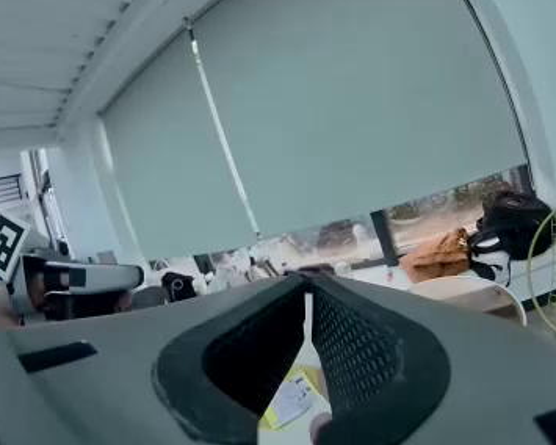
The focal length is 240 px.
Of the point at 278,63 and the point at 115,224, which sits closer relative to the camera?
the point at 278,63

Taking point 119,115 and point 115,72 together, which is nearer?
point 115,72

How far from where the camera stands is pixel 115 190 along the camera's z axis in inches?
100.25

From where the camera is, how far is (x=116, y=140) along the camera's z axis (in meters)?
2.332

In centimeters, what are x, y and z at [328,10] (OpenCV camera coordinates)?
(26.5, -119.5, 97.9)

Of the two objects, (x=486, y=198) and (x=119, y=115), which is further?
(x=119, y=115)

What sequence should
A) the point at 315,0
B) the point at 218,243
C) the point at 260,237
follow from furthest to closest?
the point at 218,243 → the point at 260,237 → the point at 315,0

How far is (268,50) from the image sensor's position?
4.037 ft

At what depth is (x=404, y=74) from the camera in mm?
949

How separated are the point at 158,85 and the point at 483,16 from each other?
241.5 centimetres

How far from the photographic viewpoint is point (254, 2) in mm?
1144

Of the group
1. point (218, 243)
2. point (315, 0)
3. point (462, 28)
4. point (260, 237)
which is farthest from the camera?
point (218, 243)

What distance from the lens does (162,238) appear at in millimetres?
2371

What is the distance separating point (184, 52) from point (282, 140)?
1163mm

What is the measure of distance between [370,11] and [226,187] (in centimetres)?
149.7

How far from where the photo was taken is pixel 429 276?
1114 mm

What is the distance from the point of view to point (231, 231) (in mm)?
1860

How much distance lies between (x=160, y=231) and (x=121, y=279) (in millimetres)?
2342

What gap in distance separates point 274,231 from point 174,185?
102.1 centimetres

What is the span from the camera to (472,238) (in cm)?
106.8

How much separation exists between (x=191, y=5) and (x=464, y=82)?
1950 mm

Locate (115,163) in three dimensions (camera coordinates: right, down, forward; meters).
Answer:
(-1.919, -0.587, 2.473)

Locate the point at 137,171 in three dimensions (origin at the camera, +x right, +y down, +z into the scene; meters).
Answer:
(-1.465, -0.460, 2.262)
